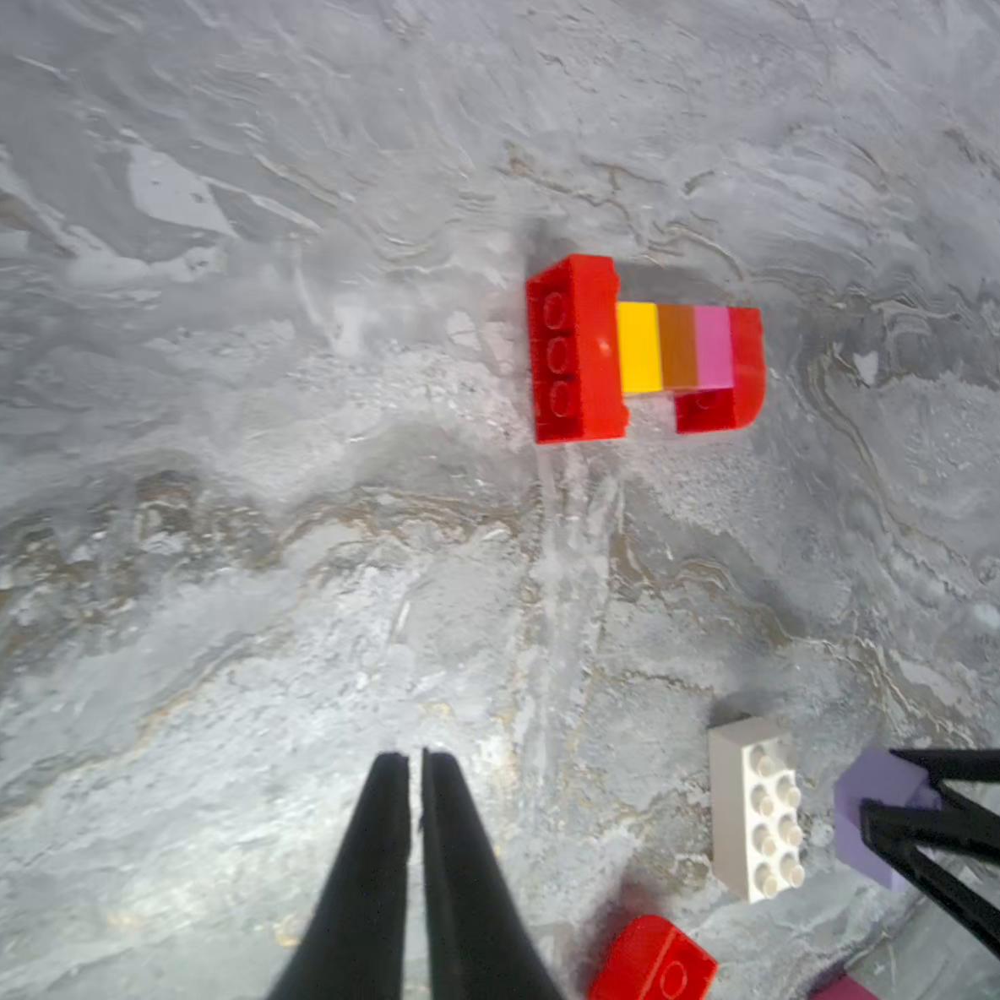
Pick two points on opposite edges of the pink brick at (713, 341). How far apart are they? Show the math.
True size ≈ 3.1 cm
Edge pixels: (712, 307), (716, 389)
Size in the image = √((716 - 712)² + (389 - 307)²) = 82 px
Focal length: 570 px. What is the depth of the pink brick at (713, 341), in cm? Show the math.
Distance from the camera = focal length × true size / size in the image = 570 × 3.1 / 82 = 21.5 cm
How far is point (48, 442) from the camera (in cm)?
16.9
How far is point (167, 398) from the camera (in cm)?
18.1
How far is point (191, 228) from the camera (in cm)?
18.5
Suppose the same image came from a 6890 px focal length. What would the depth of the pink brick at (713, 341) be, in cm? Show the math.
Distance from the camera = focal length × true size / size in the image = 6890 × 3.1 / 82 = 260.5 cm
